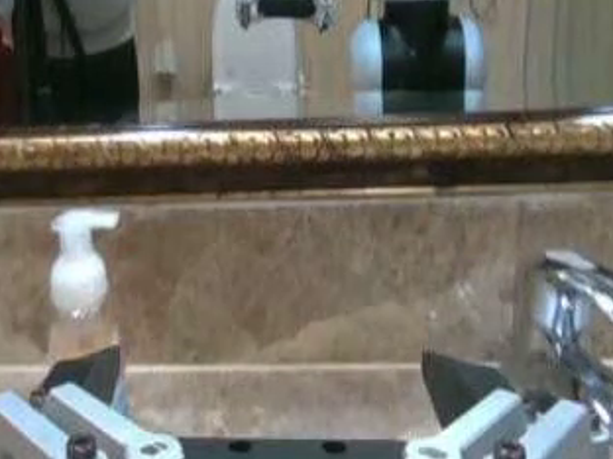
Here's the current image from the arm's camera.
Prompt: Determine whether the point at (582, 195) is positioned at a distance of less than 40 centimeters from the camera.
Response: no

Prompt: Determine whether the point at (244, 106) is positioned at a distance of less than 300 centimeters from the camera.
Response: yes

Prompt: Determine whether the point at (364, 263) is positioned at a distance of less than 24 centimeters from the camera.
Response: no

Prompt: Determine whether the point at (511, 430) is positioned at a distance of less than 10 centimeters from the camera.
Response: no

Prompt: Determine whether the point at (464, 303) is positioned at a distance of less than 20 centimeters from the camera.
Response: no

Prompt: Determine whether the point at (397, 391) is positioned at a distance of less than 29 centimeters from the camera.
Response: no

